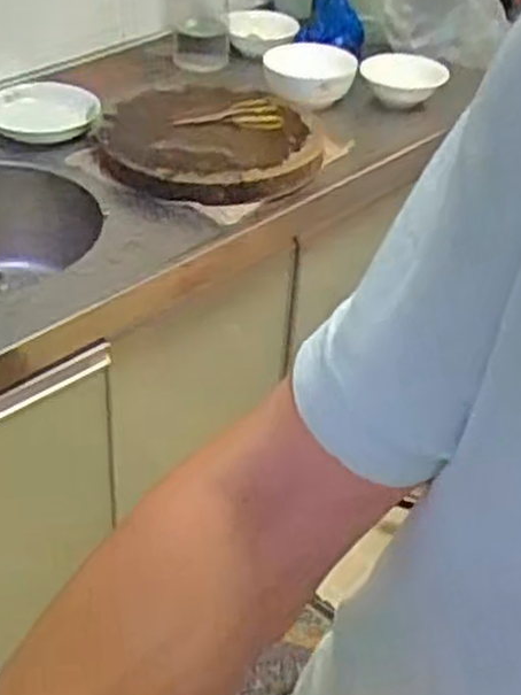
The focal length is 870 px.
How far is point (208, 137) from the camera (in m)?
1.331
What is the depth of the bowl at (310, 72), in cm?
149.5
